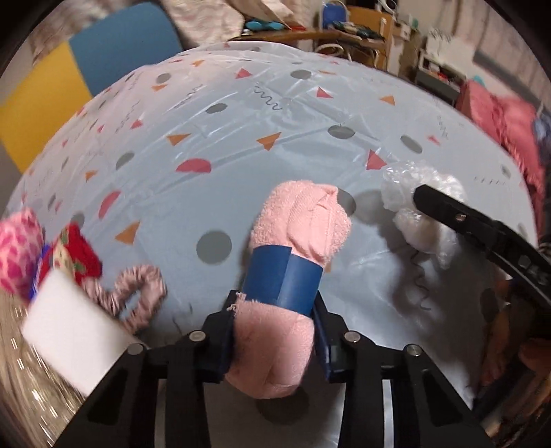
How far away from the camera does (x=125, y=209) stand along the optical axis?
175 mm

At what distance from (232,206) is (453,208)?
0.528 feet

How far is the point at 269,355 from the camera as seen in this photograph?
83 mm

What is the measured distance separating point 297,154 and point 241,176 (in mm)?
58

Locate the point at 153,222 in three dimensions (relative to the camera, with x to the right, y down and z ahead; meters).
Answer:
(-0.106, -0.016, 0.166)

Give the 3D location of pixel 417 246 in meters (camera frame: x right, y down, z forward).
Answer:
(0.101, 0.004, 0.124)

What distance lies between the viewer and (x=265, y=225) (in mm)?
114

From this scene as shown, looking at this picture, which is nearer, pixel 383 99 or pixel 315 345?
pixel 315 345

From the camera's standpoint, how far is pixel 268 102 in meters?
0.240

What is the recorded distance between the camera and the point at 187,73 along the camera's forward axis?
0.868 feet

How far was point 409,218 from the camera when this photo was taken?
0.121 m

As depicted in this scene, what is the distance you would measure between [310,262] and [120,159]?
277 millimetres

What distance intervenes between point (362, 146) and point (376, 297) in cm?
15.5

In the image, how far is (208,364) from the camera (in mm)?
67

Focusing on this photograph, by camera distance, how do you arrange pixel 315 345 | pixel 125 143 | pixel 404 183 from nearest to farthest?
pixel 315 345 < pixel 404 183 < pixel 125 143

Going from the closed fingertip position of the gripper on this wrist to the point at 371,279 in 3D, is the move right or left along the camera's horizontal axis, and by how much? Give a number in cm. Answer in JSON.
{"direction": "right", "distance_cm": 6.7}

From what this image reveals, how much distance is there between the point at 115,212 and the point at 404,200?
0.258 m

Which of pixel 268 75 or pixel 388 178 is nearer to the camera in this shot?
pixel 388 178

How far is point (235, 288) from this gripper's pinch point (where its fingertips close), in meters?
0.026

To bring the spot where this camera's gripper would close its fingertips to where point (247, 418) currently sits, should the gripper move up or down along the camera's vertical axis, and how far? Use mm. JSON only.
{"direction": "down", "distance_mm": 73}

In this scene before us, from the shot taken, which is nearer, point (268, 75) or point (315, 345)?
point (315, 345)

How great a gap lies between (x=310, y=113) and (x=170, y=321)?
0.261 m

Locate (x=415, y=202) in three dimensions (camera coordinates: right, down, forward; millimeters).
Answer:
(96, -26, 118)

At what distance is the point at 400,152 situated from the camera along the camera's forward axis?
190 millimetres

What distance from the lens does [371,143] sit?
19.6 centimetres

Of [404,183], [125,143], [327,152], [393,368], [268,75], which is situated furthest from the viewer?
[268,75]

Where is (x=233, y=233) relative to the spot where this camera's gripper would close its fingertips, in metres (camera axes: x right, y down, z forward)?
(-0.030, -0.041, 0.026)
